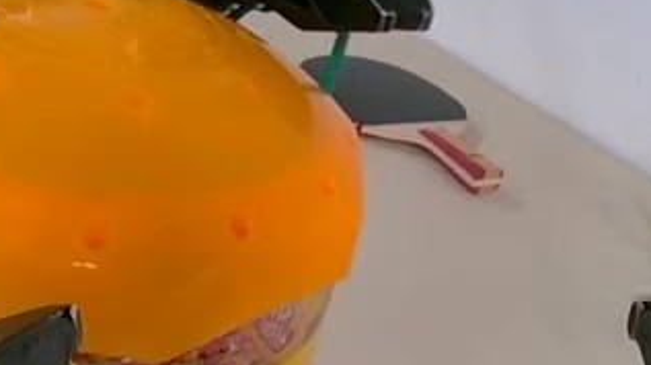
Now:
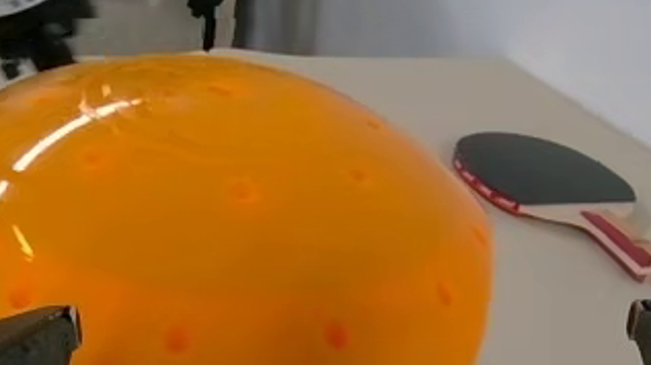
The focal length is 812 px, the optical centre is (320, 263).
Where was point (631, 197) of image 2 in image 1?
[463, 116]
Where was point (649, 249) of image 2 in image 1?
[483, 163]
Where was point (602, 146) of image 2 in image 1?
[434, 68]
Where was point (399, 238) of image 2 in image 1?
[285, 140]
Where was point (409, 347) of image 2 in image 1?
[302, 236]
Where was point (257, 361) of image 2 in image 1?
[170, 253]
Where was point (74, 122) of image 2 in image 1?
out of view
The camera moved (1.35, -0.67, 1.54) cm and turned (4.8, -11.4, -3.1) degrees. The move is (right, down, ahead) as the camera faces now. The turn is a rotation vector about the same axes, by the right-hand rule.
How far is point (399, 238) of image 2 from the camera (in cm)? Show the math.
Match in image 1: (285, 140)
Lens distortion: small
Without the rotation = (285, 140) rotated by (-4.8, 11.4, 3.1) degrees = (452, 211)
Shift in x = 452 - 399 = 53 px
Pixels from centre = 452 - 320 = 132 px
Depth = (focal length * move right - pixels from centre * move ahead) / shift = (812 * 1.35 - 132 * 1.54) / 53 = (1096.2 - 203.28) / 53 = 892.92 / 53 = 16.8 cm
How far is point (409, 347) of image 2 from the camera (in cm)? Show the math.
Match in image 1: (302, 236)
Lens distortion: small
Without the rotation = (302, 236) rotated by (-4.8, 11.4, 3.1) degrees = (465, 308)
Shift in x = 465 - 409 = 56 px
Pixels from centre = 465 - 320 = 145 px
Depth = (focal length * move right - pixels from centre * move ahead) / shift = (812 * 1.35 - 145 * 1.54) / 56 = (1096.2 - 223.3) / 56 = 872.9 / 56 = 15.6 cm
